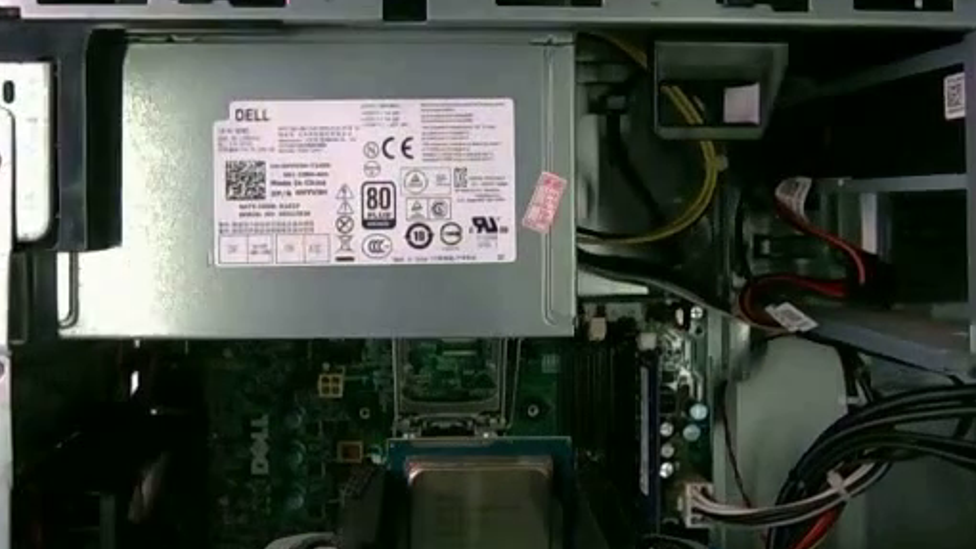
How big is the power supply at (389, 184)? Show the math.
Real span ≈ 10.7 cm
Opposite edges: (121, 184), (538, 184)
Span in pixels = 538 − 121 = 417 px
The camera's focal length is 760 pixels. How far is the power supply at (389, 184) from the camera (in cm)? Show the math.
Depth = focal length × real span ÷ span in pixels = 760 × 10.7 ÷ 417 = 19.5 cm
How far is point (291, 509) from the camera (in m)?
0.34
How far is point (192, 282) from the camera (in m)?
0.19
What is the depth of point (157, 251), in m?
0.19
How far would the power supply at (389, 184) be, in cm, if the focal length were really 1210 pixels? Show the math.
Depth = focal length × real span ÷ span in pixels = 1210 × 10.7 ÷ 417 = 31.0 cm
